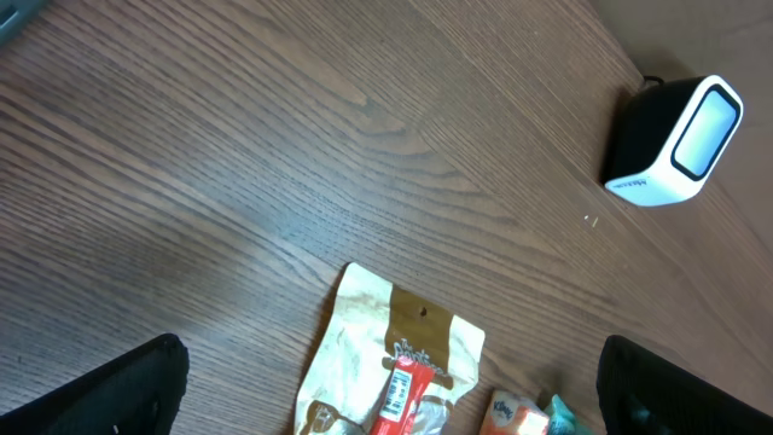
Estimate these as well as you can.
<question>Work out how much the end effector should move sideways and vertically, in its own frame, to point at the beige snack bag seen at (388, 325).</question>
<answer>1 millimeter right / 123 millimeters down</answer>
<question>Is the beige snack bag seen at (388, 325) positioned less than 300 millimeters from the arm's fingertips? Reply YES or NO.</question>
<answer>YES</answer>
